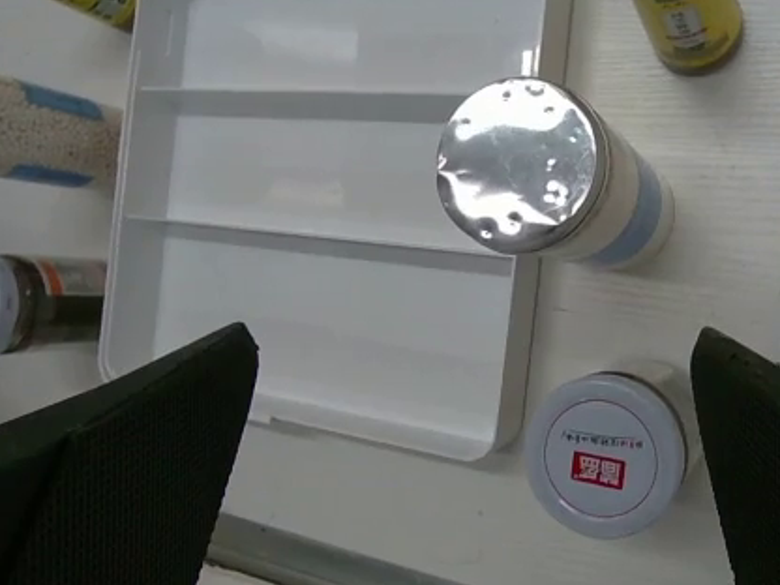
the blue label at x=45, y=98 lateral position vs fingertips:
left: 268 mm
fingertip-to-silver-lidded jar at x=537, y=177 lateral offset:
right: 17 mm
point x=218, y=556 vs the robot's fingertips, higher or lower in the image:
lower
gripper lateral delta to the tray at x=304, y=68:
left: 118 mm
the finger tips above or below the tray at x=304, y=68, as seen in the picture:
below
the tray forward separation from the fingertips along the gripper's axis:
293 mm
